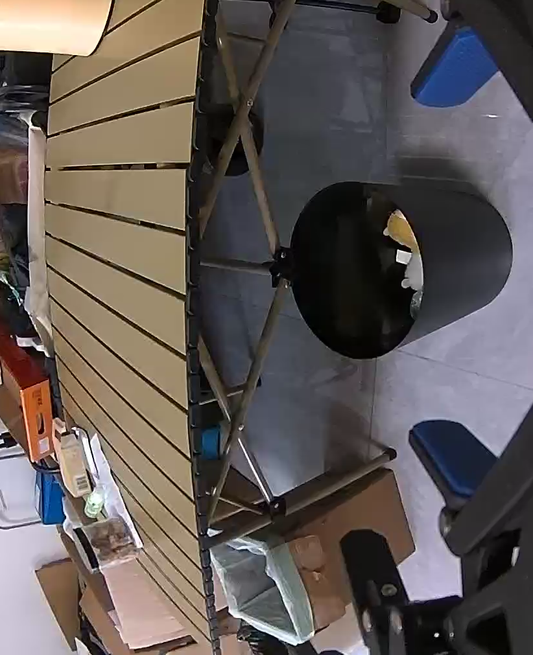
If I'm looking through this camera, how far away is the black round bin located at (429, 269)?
19.6 inches
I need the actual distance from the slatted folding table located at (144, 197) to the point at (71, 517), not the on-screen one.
44.1 inches
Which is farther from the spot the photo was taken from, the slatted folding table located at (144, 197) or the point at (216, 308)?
The point at (216, 308)
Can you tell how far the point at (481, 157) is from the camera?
26.3 inches
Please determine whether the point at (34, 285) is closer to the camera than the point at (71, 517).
Yes
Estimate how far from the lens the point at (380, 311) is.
28.2 inches
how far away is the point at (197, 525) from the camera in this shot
21.0 inches
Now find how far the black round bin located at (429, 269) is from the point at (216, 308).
35.1 inches
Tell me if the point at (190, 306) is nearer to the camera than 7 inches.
No
